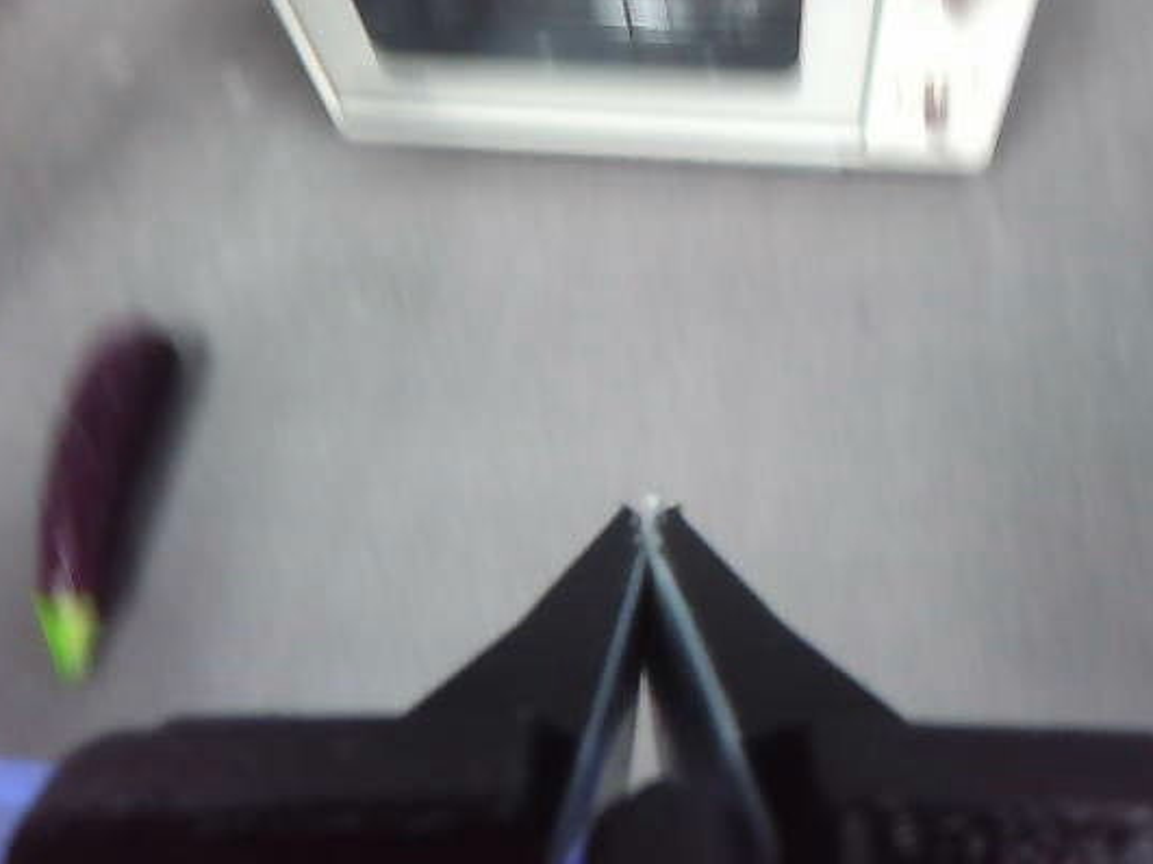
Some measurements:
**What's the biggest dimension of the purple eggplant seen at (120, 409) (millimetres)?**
152

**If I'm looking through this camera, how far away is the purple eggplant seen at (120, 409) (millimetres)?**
459

